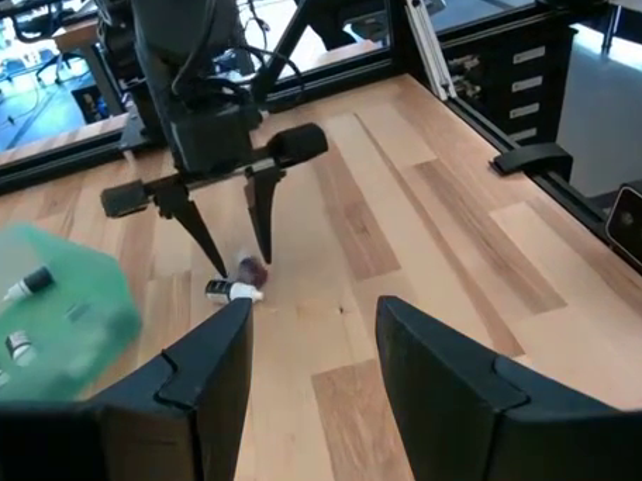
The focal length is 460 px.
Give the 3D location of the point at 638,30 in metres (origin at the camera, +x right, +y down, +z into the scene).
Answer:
(1.523, -1.017, 2.344)

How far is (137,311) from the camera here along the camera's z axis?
0.391 metres

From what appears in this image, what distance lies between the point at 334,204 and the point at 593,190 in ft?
5.131

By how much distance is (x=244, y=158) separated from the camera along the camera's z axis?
12.84 inches

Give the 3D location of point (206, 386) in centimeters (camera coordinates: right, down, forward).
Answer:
(-1.6, 2.1, 6.4)

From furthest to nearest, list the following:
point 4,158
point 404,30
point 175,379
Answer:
1. point 4,158
2. point 404,30
3. point 175,379

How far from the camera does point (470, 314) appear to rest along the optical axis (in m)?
0.328

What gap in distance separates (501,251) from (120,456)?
0.367 m

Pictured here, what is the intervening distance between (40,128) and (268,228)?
11.307ft

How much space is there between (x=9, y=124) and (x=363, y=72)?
3.725 metres

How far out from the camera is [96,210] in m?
0.542

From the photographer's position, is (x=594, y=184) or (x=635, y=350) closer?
(x=635, y=350)

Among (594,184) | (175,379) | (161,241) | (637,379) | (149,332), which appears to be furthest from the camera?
(594,184)

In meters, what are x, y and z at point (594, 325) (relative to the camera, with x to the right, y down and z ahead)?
(0.172, 0.054, 0.305)

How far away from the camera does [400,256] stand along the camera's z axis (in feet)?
1.264

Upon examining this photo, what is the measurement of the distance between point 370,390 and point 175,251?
0.250 m

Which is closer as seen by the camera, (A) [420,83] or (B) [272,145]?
(B) [272,145]

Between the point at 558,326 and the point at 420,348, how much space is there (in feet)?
0.874

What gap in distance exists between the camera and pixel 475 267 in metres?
0.361

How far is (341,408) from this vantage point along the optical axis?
29.0cm

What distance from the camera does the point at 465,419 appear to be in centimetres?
6.8

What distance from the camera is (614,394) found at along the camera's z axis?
0.270 meters

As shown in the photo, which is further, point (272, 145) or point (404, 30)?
point (404, 30)
